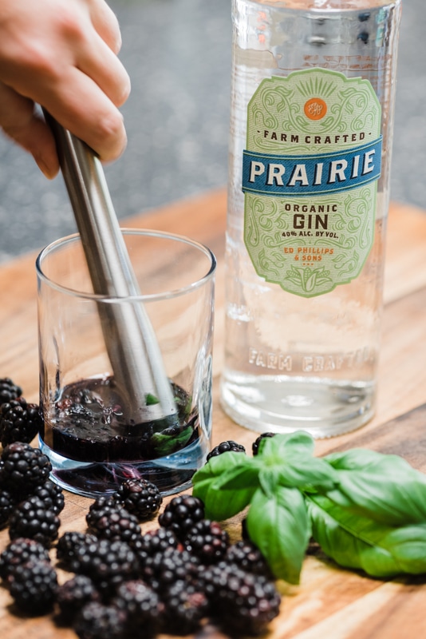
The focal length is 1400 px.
The bottle label near (311,179) is approximately 6.3 cm in width.
The clear drinking glass is approximately 7.9 cm in width.
The blackberry near (241,598) is approximately 2.5 cm in width.
